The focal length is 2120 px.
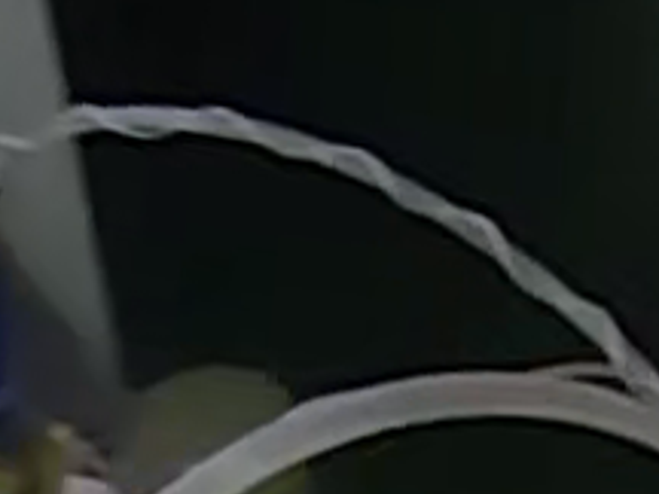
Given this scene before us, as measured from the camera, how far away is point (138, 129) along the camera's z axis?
650 millimetres

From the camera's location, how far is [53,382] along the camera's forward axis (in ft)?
4.462

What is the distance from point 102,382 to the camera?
53.15 inches

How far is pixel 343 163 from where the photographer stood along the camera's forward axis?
0.643 m

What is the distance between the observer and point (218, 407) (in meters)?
0.969

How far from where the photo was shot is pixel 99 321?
4.353 feet

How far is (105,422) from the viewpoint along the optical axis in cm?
139.5
